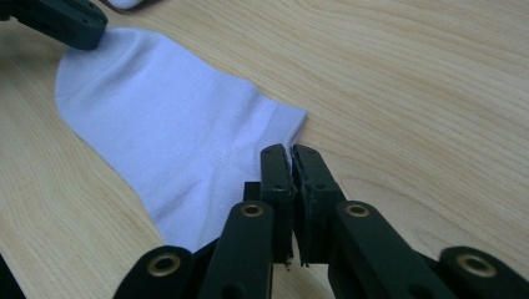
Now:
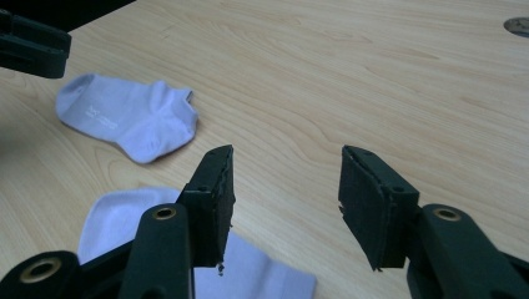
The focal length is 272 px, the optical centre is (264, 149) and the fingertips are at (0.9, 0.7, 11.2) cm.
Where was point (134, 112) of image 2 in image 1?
out of view
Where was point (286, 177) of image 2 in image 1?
[283, 24]
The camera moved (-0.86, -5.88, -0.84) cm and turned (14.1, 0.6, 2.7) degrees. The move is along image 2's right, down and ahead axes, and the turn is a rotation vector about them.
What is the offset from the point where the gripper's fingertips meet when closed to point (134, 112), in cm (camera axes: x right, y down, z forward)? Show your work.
Match in image 1: out of view, so can't triangulate
Depth by eye ≈ 26.5 cm
Right of the camera = (x - centre x) * depth / focal length = (134 - 264) * 26.5 / 272 = -12.7 cm
Down from the camera = (y - centre y) * depth / focal length = (112 - 149) * 26.5 / 272 = -3.6 cm
From the fingertips = (right, down, depth) - fingertips = (-12.7, -3.6, 26.5) - (0.9, 0.7, 11.2) = (-13.6, -4.3, 15.3) cm
Between the fingers? no
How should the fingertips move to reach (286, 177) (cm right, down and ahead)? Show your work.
Match in image 1: (283, 24)
Lens distortion: small
With the camera's turn undone = (283, 24) rotated by (-14.1, -0.6, -2.7) degrees = (275, 98)
Shift in y = 98 - 177 = -79 px
Pixels from centre = 98 - 149 = -51 px
Depth = (focal length * move down - pixels from centre * move ahead) / shift = (272 * (-5.88) - (-51) * (-0.84)) / (-79) = (-1599.36 - 42.84) / (-79) = -1642.2 / (-79) = 20.8 cm
Right of the camera = (x - centre x) * depth / focal length = (286 - 264) * 20.8 / 272 = 1.7 cm
Down from the camera = (y - centre y) * depth / focal length = (177 - 149) * 20.8 / 272 = 2.1 cm
From the fingertips = (right, down, depth) - fingertips = (1.7, 2.1, 20.8) - (0.9, 0.7, 11.2) = (0.8, 1.4, 9.6) cm
Between the fingers? no
